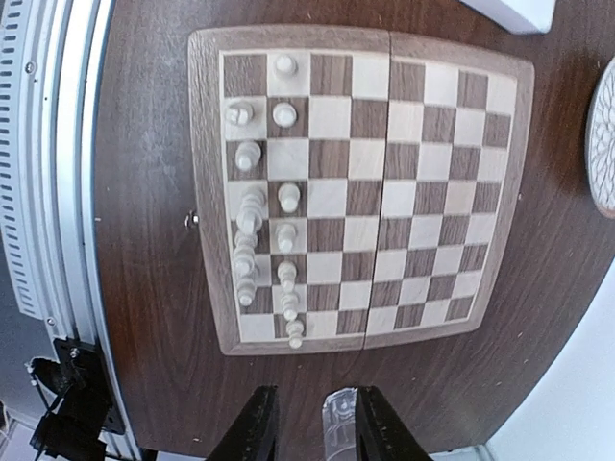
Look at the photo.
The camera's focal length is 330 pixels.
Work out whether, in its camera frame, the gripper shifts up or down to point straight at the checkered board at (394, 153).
up

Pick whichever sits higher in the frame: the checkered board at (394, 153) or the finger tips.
the checkered board at (394, 153)

